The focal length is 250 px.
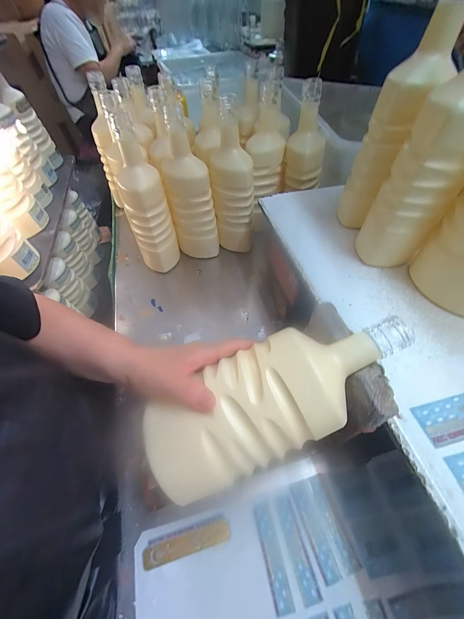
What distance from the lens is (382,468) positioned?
0.297 meters

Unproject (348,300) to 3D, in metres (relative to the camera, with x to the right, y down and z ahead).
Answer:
(0.142, -0.012, 0.310)

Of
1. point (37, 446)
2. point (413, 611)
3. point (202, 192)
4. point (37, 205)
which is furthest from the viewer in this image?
point (37, 205)

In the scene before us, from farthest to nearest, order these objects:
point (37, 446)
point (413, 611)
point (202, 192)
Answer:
point (202, 192)
point (413, 611)
point (37, 446)

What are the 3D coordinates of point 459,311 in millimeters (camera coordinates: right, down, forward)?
(256, 2, 288)

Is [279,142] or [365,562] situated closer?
[365,562]

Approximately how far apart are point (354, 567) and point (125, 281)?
0.528m

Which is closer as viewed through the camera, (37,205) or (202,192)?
(202,192)

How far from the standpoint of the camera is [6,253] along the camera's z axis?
44.4 cm

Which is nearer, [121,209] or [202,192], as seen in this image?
[202,192]

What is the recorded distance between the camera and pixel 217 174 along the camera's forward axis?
437mm

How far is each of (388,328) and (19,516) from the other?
0.312 meters

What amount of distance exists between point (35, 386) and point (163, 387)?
0.115 meters

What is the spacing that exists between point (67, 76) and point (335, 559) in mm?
1635

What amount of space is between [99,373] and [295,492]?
0.262 meters

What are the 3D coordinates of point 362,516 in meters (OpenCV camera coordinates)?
(0.143, 0.227, 0.278)

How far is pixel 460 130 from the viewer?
22.0cm

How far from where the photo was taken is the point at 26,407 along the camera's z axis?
21.2 cm

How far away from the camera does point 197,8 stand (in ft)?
2.607

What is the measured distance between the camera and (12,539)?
6.22 inches

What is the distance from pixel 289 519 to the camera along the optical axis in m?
0.279

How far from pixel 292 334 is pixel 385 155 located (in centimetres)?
24.4

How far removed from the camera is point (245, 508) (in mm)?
283
